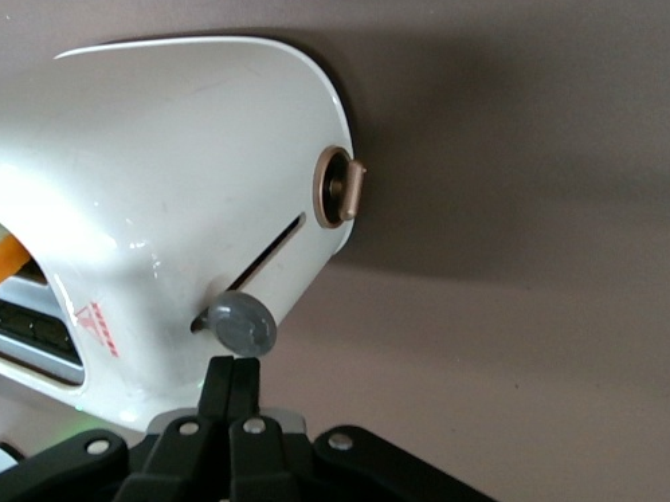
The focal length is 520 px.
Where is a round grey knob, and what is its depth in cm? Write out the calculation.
Position in the image: (243, 324)
Opposite edges: (214, 301), (271, 347)
Size in pixels = sqrt((271 - 214)**2 + (347 - 301)**2) = 73 px
True size ~ 2.3 cm
Depth = focal length * true size / size in pixels = 520 * 2.3 / 73 = 16.4 cm
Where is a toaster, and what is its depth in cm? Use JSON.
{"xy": [165, 175], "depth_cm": 17.1}
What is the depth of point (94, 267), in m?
0.16
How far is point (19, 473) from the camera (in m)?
0.09
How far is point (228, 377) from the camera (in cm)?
13.7
